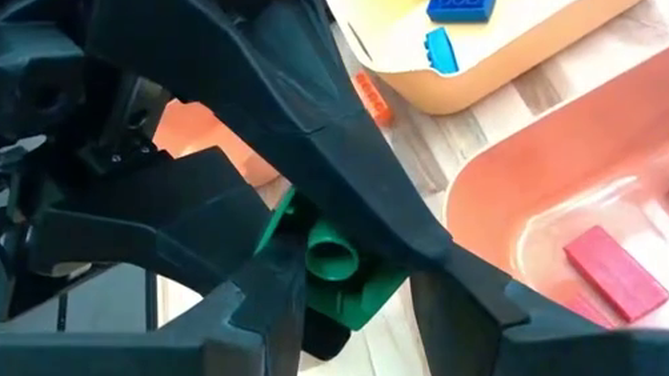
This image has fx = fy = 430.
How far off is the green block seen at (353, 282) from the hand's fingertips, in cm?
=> roughly 0.9 centimeters
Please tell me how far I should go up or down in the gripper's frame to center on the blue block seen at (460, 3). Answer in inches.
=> up 2.6 inches
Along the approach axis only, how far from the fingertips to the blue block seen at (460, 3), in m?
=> roughly 0.384 meters
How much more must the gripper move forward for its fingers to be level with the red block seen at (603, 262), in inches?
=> roughly 6.4 inches
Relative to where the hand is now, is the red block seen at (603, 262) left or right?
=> right
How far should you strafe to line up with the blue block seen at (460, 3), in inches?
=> right 5.7 inches
